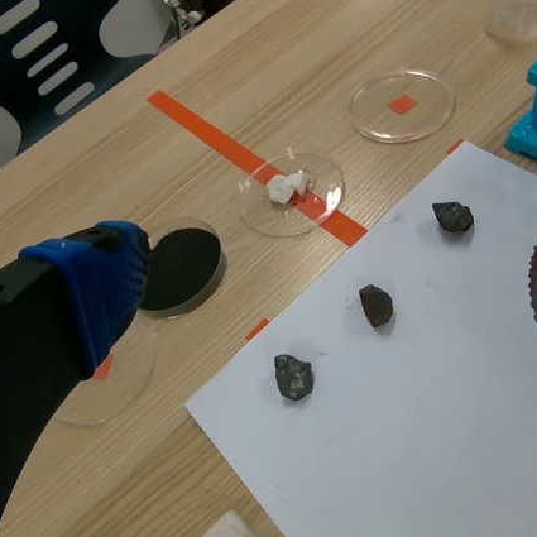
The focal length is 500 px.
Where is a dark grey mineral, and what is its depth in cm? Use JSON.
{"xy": [454, 215], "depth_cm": 34.2}
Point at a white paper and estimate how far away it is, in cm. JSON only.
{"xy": [446, 423], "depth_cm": 28.2}
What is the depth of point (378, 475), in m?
0.275
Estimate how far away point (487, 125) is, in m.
0.404
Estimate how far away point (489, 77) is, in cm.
43.6
